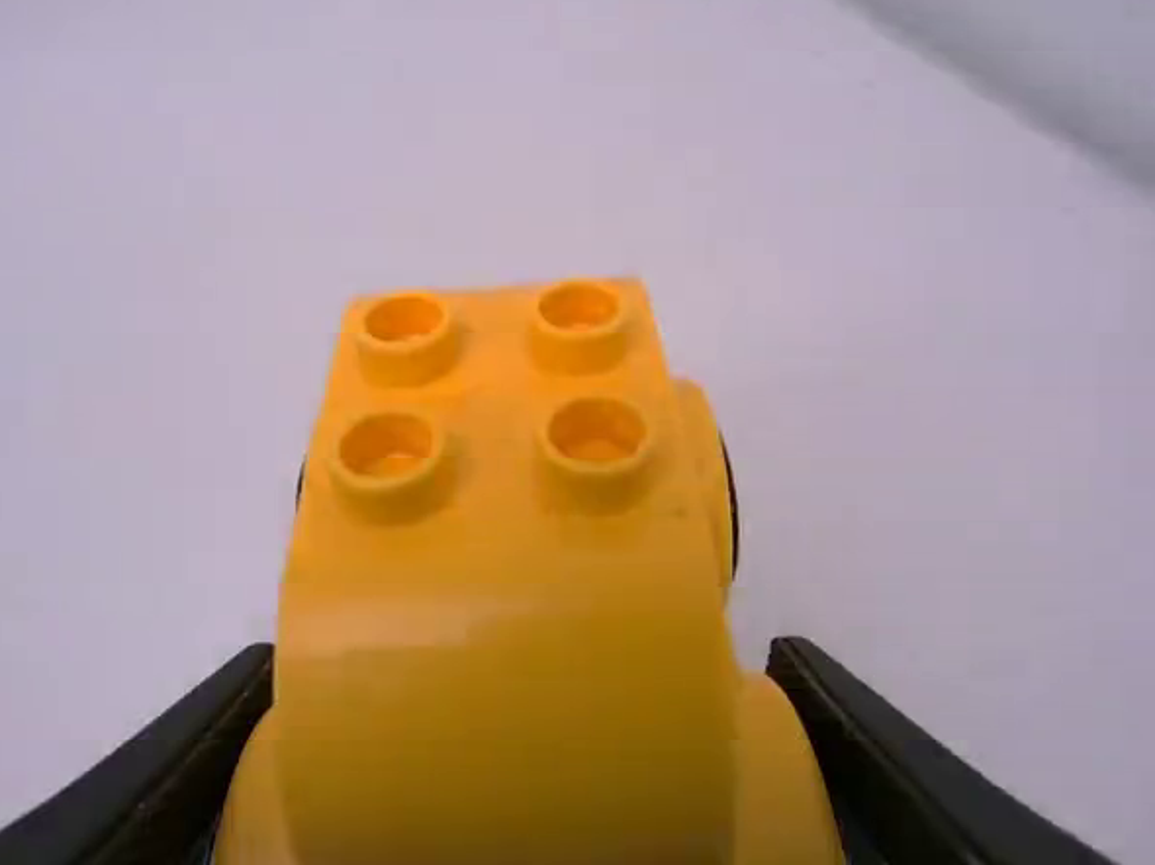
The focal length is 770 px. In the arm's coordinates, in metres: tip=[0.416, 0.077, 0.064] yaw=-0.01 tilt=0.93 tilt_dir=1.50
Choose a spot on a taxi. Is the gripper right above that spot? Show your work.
Taxi: at (506, 593)
Where the gripper would land: (536, 685)
Gap right in the image ≈ -0.006 m
Gap up in the image ≈ 0.001 m
Image right, in the arm's axes = (cos(yaw), sin(yaw)) = (cos(-0.01), sin(-0.01)) = (1.000, -0.010)
Image up, in the arm's axes = (-sin(yaw), cos(yaw)) = (0.010, 1.000)
Move = gap right × image right + gap up × image up = -0.006 × (1.000, -0.010) + 0.001 × (0.010, 1.000) = (-0.006, 0.001) m
Target = tip + move = (0.416, 0.077) + (-0.006, 0.001) = (0.410, 0.078) m
Length of the move = √((-0.006)² + 0.001²) = 0.006 m
Lined up (within 0.02 m)? 0.006 < 0.02, so yes
